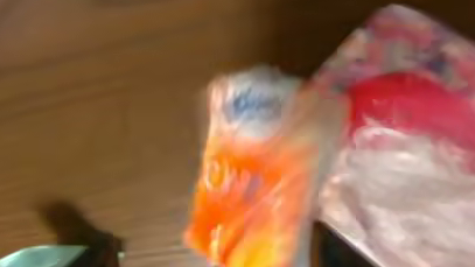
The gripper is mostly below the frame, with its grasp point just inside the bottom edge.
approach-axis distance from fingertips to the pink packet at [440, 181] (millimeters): 38
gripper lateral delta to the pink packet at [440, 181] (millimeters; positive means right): 81
